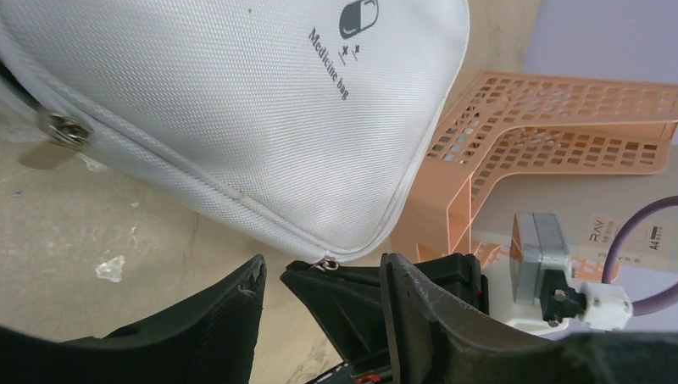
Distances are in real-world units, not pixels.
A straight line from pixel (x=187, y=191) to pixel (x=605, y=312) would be 8 inches long.
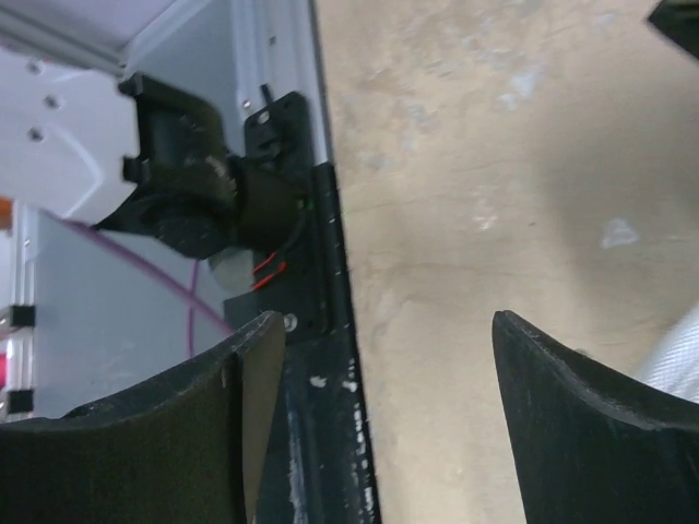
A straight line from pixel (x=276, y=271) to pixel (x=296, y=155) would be 4 inches long.
